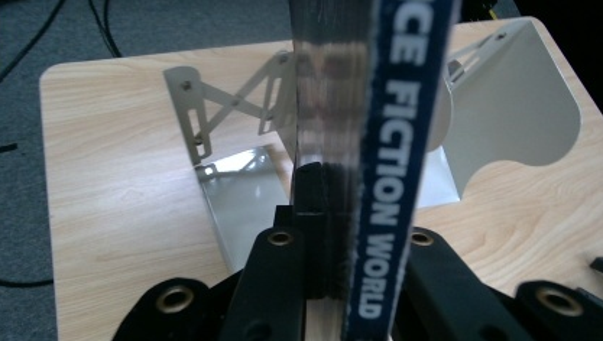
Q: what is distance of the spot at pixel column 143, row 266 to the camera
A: Roughly 31.3 cm.
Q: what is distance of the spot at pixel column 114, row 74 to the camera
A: Roughly 37.8 cm.
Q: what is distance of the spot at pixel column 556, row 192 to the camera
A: Roughly 45.0 cm.
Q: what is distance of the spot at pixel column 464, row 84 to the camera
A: Roughly 38.4 cm.
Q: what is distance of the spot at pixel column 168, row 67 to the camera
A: Roughly 39.5 cm.
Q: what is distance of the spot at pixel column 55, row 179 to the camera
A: Roughly 32.4 cm.
